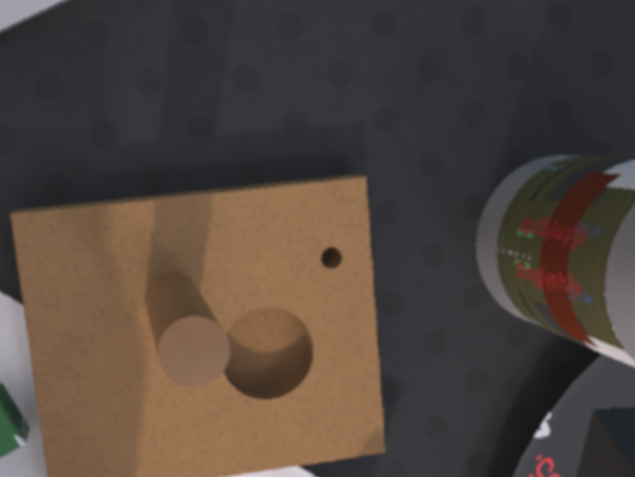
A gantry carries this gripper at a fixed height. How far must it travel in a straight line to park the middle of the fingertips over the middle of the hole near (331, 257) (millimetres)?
about 53 mm
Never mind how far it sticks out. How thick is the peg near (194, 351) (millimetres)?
about 16 mm
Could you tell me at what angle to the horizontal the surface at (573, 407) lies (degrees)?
about 22 degrees
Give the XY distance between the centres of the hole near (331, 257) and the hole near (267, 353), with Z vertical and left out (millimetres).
about 35 mm
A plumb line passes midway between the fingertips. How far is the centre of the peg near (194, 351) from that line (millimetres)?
about 3 mm
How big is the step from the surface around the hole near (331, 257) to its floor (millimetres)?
about 11 mm
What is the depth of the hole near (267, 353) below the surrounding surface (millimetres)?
about 12 mm
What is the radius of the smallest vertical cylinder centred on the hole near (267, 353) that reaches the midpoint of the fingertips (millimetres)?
about 37 mm
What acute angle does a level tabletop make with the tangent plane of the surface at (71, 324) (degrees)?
about 0 degrees
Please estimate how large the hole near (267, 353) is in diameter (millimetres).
about 29 mm
